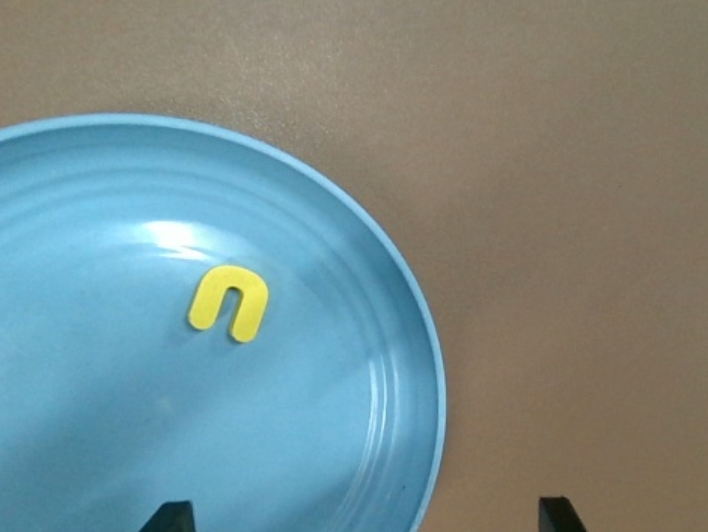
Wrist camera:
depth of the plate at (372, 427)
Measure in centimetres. Around 21.6 centimetres
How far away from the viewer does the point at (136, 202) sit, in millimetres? Around 193 millimetres
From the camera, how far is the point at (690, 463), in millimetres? Around 274 millimetres
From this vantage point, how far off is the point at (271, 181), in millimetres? Around 195 millimetres
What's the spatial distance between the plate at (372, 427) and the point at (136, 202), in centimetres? Around 11.3 centimetres
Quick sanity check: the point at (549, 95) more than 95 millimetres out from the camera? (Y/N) Y
